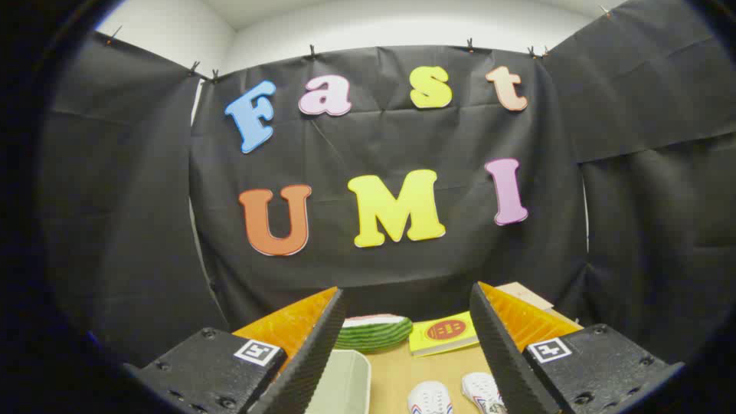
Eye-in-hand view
Query: How much distance separates the camera from the yellow booklet (centimeters)? Just the number. If something is missing from the image, reply "skip".
Result: 67.0
Query: In terms of depth, which comes first from the camera: pixel (420,356) or pixel (588,263)?
Result: pixel (420,356)
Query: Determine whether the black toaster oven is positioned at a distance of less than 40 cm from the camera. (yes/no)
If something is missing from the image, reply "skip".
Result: skip
